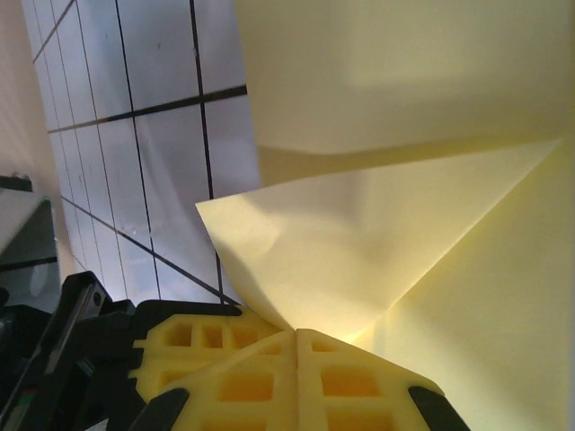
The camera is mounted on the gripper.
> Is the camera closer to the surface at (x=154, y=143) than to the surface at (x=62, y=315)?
no
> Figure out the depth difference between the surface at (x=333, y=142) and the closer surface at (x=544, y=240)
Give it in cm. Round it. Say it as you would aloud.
four centimetres
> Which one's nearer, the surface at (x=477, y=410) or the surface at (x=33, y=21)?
the surface at (x=477, y=410)
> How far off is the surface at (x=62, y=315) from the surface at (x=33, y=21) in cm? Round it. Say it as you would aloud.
forty-nine centimetres
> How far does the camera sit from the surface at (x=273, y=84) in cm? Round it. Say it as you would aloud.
twelve centimetres
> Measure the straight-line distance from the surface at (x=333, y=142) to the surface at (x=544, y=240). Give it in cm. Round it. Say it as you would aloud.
six centimetres
